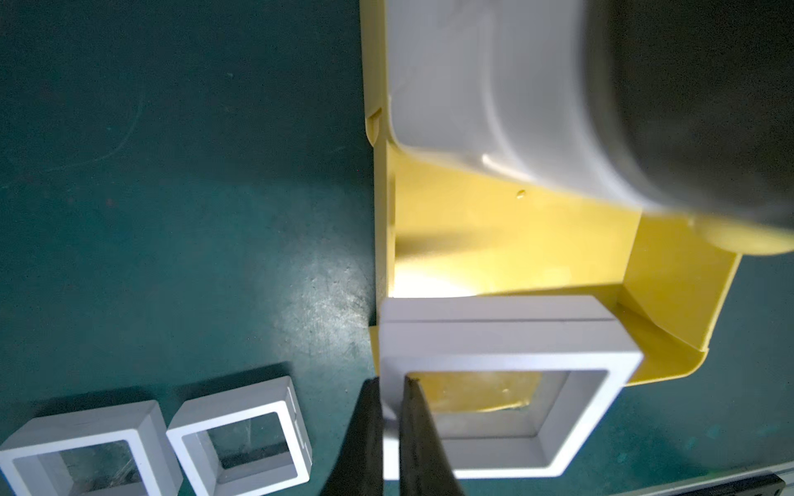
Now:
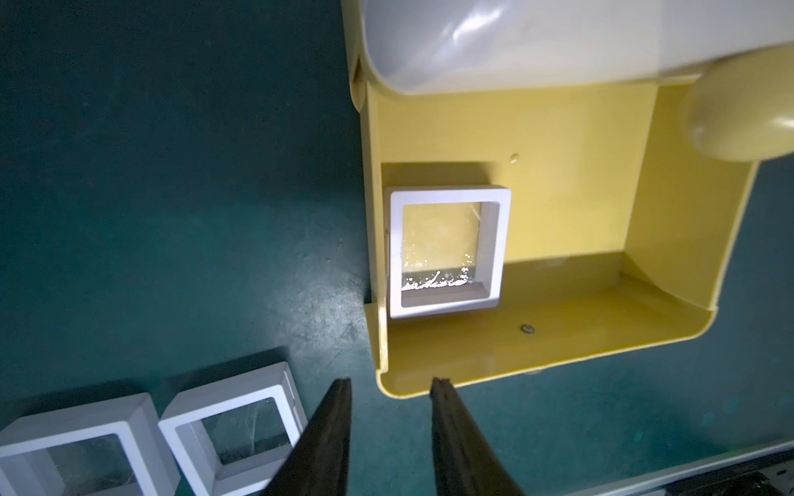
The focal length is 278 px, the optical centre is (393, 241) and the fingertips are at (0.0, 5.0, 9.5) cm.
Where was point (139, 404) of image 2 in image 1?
[148, 411]
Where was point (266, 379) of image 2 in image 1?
[270, 392]
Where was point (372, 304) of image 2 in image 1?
[376, 325]
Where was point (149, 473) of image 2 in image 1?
[154, 476]
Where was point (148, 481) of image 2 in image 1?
[153, 483]
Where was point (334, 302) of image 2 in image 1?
[338, 322]
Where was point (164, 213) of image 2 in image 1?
[178, 232]
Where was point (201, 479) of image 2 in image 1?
[203, 483]
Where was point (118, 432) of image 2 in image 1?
[128, 439]
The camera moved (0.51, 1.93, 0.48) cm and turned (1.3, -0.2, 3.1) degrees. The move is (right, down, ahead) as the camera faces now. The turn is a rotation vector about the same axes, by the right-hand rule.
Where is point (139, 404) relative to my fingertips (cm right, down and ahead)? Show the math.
Same point in image 1: (148, 411)
Lens distortion: small
With the camera's turn undone = (148, 411) rotated by (-1.3, 0.2, -3.1) degrees = (156, 432)
Shift in y = 432 - 404 = 28 px
Pixels from centre = 432 - 241 = 191 px
Depth = (focal length * move down - pixels from centre * move ahead) / shift = (278 * 1.93 - 191 * 0.48) / 28 = (536.54 - 91.68) / 28 = 444.86 / 28 = 15.9 cm
Right of the camera ~ -14.6 cm
Down from the camera ~ 8.7 cm
From the fingertips = (right, down, depth) - fingertips = (-14.6, 8.7, 15.9) - (0.0, 5.0, 9.5) = (-14.6, 3.7, 6.4) cm
Between the fingers? no
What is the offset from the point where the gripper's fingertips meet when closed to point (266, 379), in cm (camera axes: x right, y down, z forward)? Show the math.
Same point in image 1: (270, 392)
Lens distortion: small
With the camera's turn undone = (270, 392) rotated by (-1.3, 0.2, -3.1) degrees = (278, 407)
Shift in y = 407 - 379 = 28 px
Pixels from centre = 407 - 241 = 166 px
Depth = (focal length * move down - pixels from centre * move ahead) / shift = (278 * 1.93 - 166 * 0.48) / 28 = (536.54 - 79.68) / 28 = 456.86 / 28 = 16.3 cm
Right of the camera ~ -7.5 cm
Down from the camera ~ 7.6 cm
From the fingertips = (right, down, depth) - fingertips = (-7.5, 7.6, 16.3) - (0.0, 5.0, 9.5) = (-7.5, 2.6, 6.8) cm
Between the fingers? no
